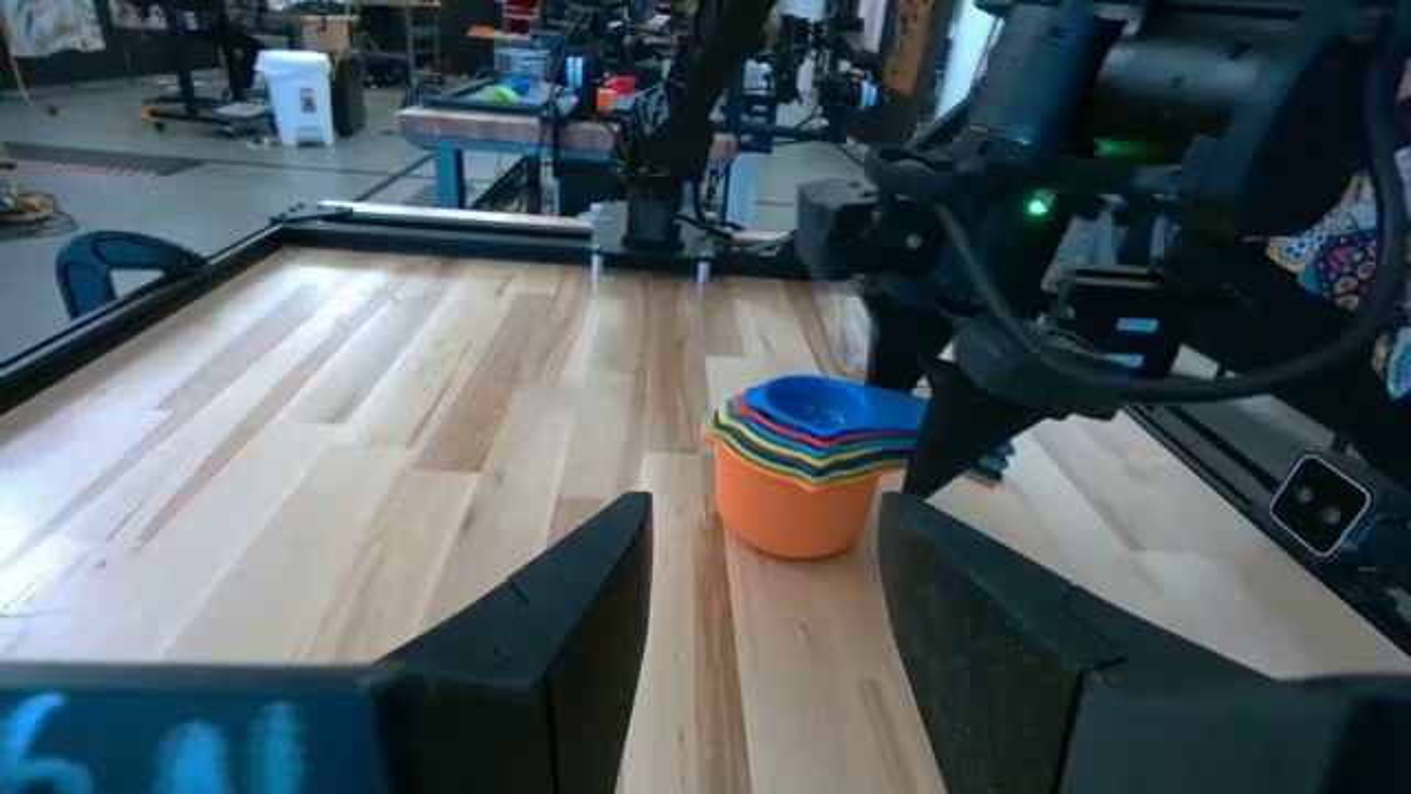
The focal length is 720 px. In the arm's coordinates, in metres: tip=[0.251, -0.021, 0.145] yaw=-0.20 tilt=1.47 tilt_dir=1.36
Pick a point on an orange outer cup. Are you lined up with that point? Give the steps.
Orange outer cup: at (796, 521)
Spot straight below the gripper: below the picture
Offset right in the picture: about 0.040 m
Offset up in the picture: about 0.195 m
Picture right, in the arm's axes = (cos(yaw), sin(yaw)) = (cos(-0.20), sin(-0.20)) = (0.980, -0.199)
Picture up, in the arm's axes = (-sin(yaw), cos(yaw)) = (0.199, 0.980)
Move = offset right * picture right + offset up * picture up = 0.040 * (0.980, -0.199) + 0.195 * (0.199, 0.980) = (0.078, 0.183) m
Target = tip + move = (0.251, -0.021) + (0.078, 0.183) = (0.329, 0.162) m
Distance to move = sqrt(0.078^2 + 0.183^2) = 0.199 m
Lined up (within 0.02 m)? 0.199 >= 0.02, so no
